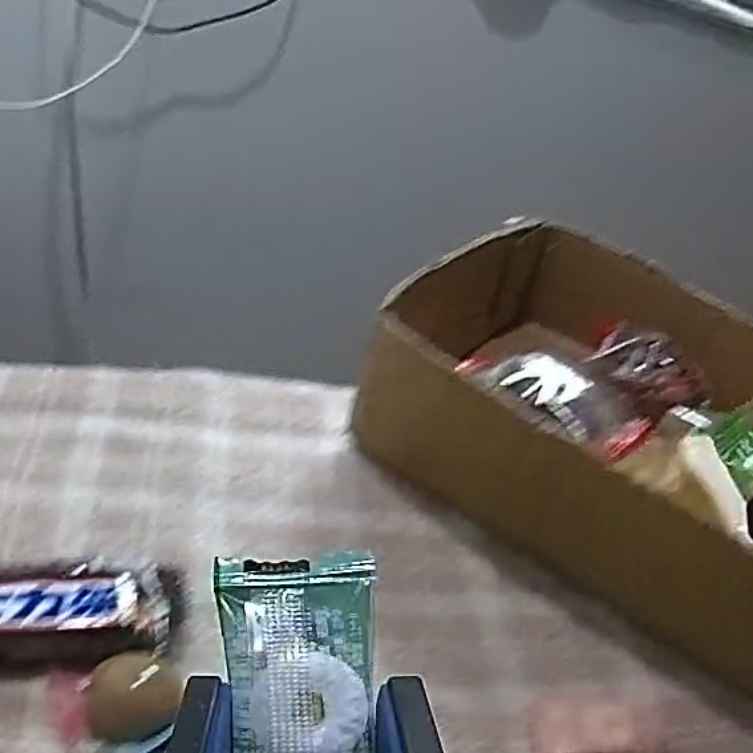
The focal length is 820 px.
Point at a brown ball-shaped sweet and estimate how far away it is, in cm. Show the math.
Location: (132, 696)
Endpoints: (134, 652), (134, 739)
Size in pixels = 739 − 652 = 87 px
Actual size ≈ 2.4 cm
Depth = focal length × actual size ÷ size in pixels = 820 × 2.4 ÷ 87 = 22.6 cm
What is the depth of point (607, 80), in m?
0.618
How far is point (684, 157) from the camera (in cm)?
66.7
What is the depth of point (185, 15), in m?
0.570
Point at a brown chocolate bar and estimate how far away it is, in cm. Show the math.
Location: (51, 612)
Endpoints: (45, 563), (68, 666)
Size in pixels = √((68 − 45)² + (666 − 563)²) = 106 px
Actual size ≈ 3.2 cm
Depth = focal length × actual size ÷ size in pixels = 820 × 3.2 ÷ 106 = 24.8 cm
